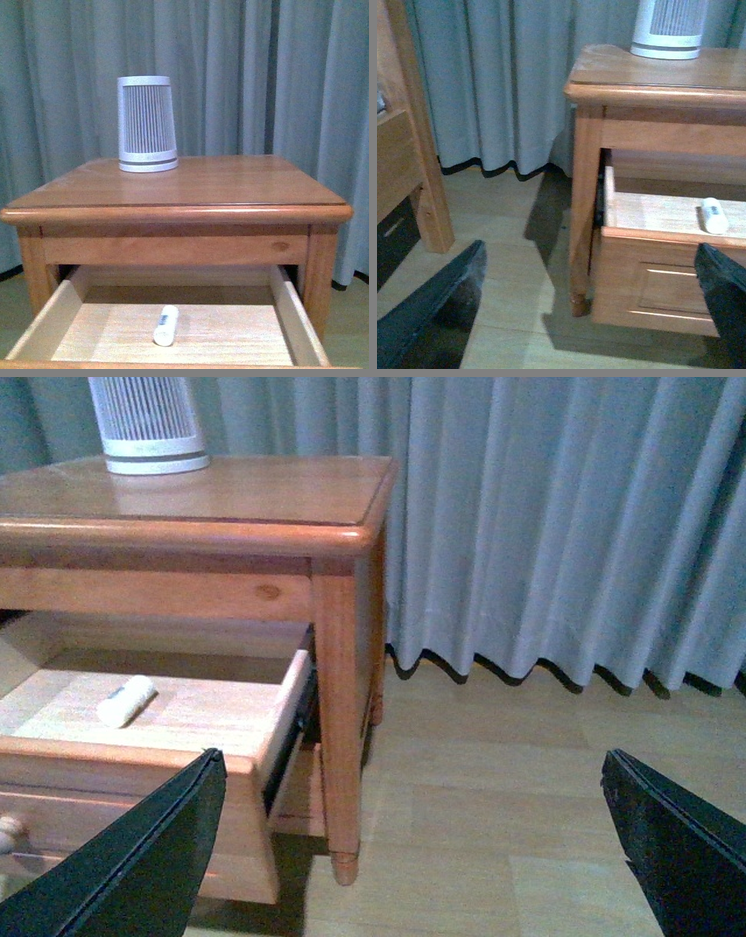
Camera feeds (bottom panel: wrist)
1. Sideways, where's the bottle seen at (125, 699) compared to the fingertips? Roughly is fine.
0.25 m left.
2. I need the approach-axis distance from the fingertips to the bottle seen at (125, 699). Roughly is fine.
The bottle seen at (125, 699) is 0.29 m ahead.
